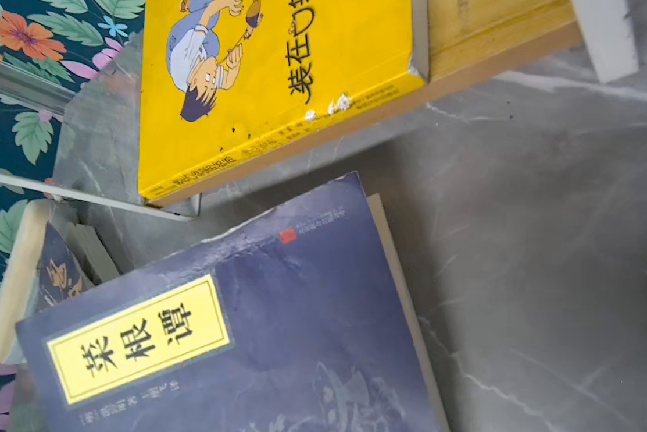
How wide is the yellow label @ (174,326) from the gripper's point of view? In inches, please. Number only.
1.2
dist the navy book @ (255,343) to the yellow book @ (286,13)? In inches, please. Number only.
5.8
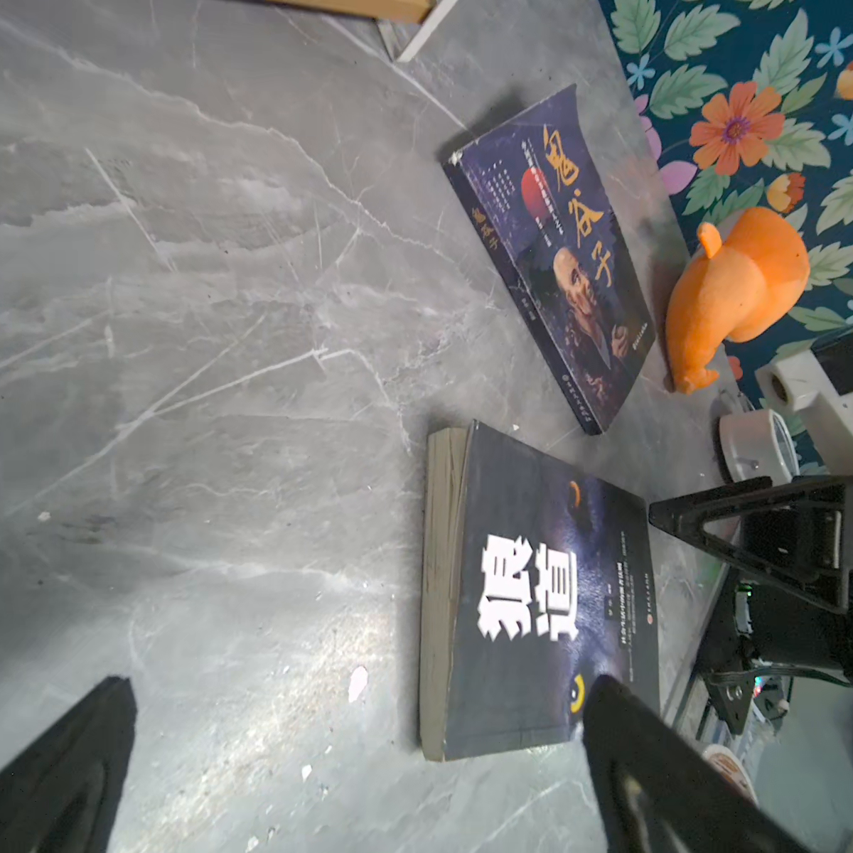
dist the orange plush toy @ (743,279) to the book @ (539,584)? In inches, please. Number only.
15.2
